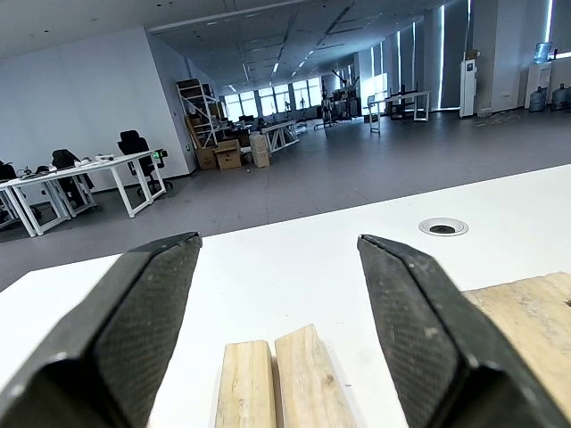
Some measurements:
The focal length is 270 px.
Input: Depth order question: does point column 422, row 201 come after point column 499, row 235 going away from the camera? Return a boolean.
Output: True
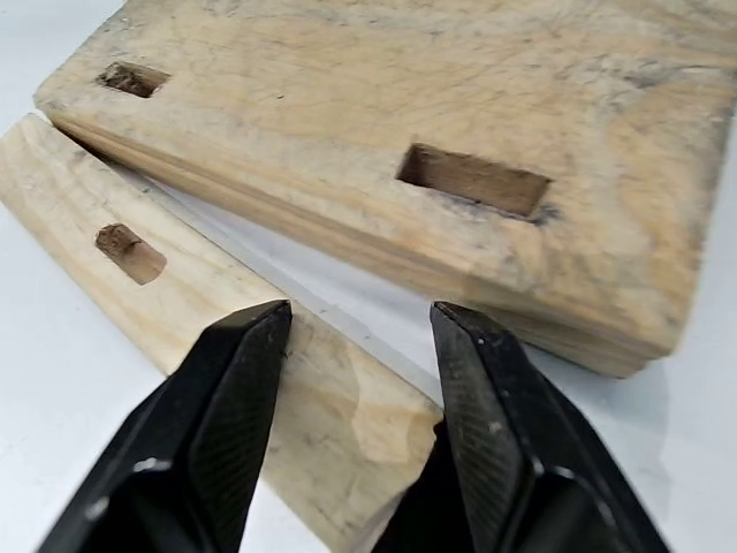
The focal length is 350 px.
Input: Depth order question: does point column 556, row 290 come after point column 223, row 244 going away from the camera? Return a boolean.
Output: False
